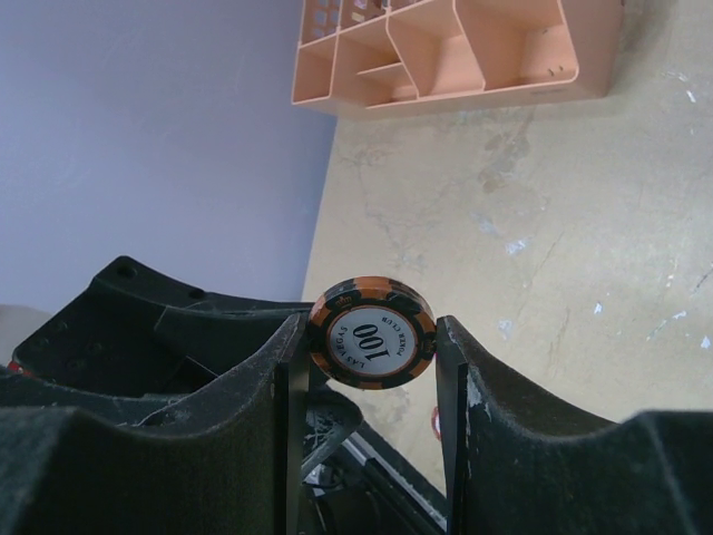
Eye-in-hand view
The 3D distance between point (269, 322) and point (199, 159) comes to 46.6 cm.
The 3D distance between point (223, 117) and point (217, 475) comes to 60.2 cm.
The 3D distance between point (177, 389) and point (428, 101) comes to 34.9 cm.
